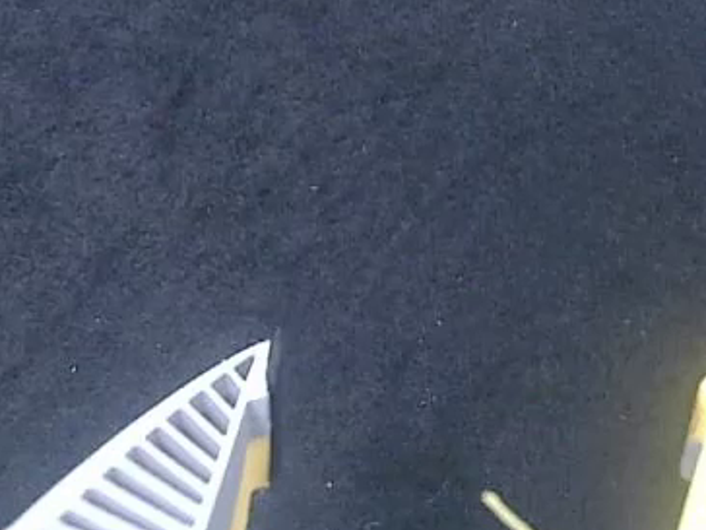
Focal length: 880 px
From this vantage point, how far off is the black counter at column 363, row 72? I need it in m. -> The z-distance from the camera to the black counter at column 363, row 72 is 0.234m.
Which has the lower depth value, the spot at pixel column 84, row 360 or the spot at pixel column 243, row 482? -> In the depth comparison of the spot at pixel column 84, row 360 and the spot at pixel column 243, row 482, the closer one is the spot at pixel column 243, row 482.
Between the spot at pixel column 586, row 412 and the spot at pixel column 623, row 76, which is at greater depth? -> Of the spot at pixel column 586, row 412 and the spot at pixel column 623, row 76, the one with the larger depth is the spot at pixel column 623, row 76.
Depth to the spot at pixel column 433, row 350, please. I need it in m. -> The spot at pixel column 433, row 350 is at a depth of 0.210m.
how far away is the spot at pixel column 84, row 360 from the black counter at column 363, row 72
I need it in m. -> As the crow flies, the black counter at column 363, row 72 to the spot at pixel column 84, row 360 is 0.102m.
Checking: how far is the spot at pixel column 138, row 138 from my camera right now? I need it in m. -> The spot at pixel column 138, row 138 sits 0.215m from the camera.
